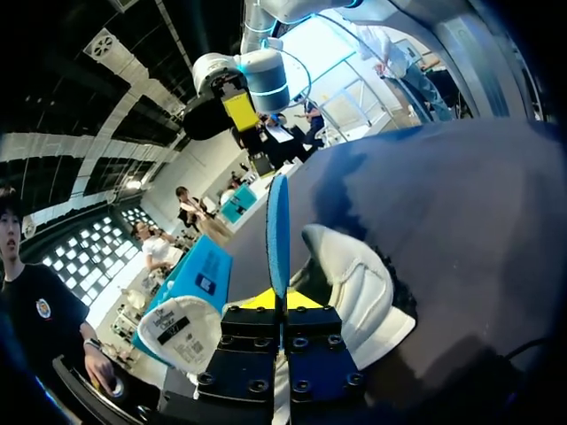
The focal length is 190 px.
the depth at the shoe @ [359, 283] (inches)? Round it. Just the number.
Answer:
4
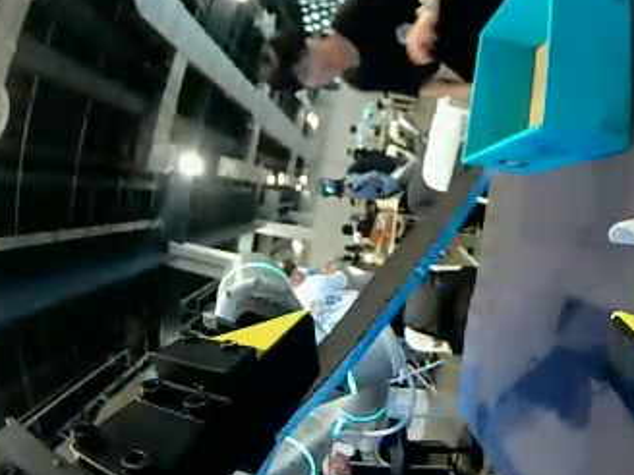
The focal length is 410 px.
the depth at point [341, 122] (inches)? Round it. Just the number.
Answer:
284
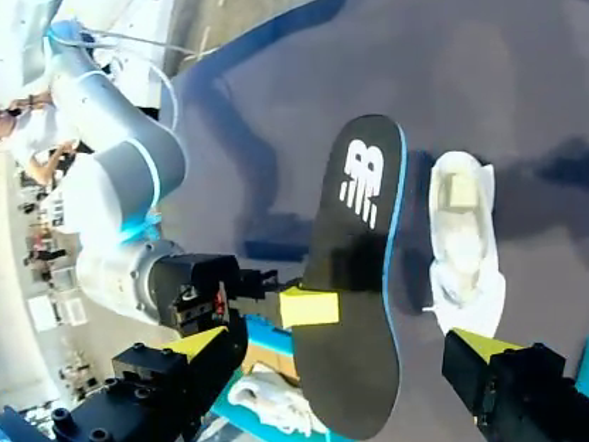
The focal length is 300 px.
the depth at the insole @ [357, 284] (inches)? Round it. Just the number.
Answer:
8
